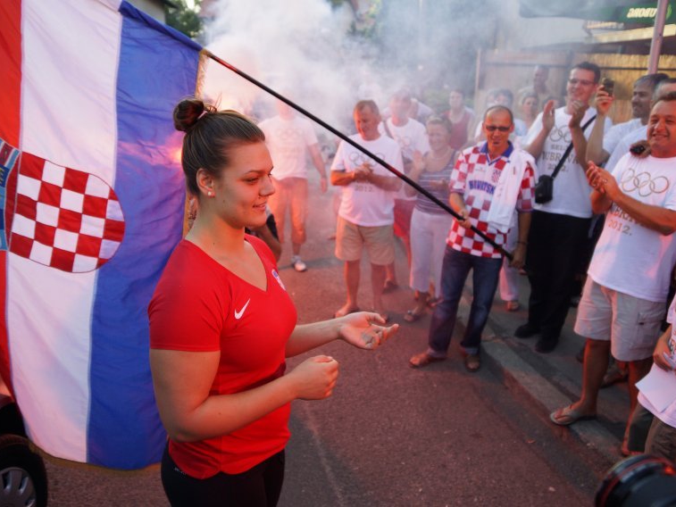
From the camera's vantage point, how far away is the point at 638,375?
3300 mm

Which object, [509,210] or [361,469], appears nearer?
[361,469]

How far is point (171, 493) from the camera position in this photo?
177 centimetres

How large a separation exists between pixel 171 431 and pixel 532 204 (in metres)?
3.51

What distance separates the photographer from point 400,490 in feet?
10.1

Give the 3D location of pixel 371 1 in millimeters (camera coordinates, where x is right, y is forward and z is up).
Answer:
(923, 14893, 7057)

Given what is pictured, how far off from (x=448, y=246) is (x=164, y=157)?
2.74m

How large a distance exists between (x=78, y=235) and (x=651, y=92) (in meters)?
4.49

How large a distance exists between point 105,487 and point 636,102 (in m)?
4.89

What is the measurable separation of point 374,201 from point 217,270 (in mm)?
3841

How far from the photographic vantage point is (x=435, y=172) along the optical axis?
537 cm

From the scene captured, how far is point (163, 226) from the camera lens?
2.33 meters

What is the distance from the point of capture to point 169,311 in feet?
4.81

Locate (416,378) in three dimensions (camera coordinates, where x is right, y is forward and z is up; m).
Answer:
(0.64, 4.36, -1.02)

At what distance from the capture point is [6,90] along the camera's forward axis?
218cm

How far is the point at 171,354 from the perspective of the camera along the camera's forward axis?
1448mm

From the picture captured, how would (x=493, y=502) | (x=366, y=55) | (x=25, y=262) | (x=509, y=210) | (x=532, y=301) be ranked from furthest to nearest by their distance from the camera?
(x=366, y=55) > (x=532, y=301) > (x=509, y=210) > (x=493, y=502) > (x=25, y=262)

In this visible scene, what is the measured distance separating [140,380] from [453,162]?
13.2 feet

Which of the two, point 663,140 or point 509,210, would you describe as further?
point 509,210

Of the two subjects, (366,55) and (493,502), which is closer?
(493,502)

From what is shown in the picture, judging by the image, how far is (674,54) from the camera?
7.56 metres

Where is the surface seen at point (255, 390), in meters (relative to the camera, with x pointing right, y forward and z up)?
(-0.25, 1.59, -0.41)

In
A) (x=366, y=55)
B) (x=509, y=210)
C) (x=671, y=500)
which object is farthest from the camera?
(x=366, y=55)
